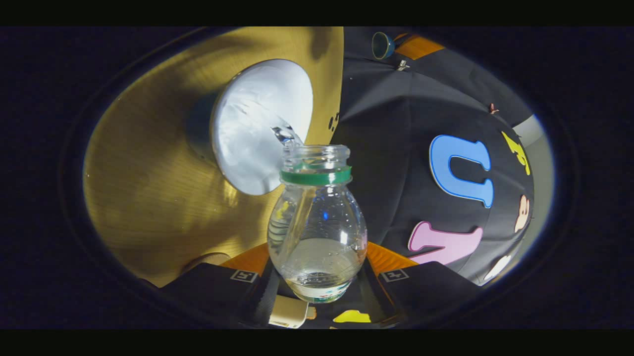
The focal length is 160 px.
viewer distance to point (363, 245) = 9.5 cm
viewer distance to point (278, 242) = 9.1 cm
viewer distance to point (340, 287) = 9.7 cm
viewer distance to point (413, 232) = 42.7 cm
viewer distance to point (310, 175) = 7.7 cm
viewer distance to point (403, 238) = 43.5 cm
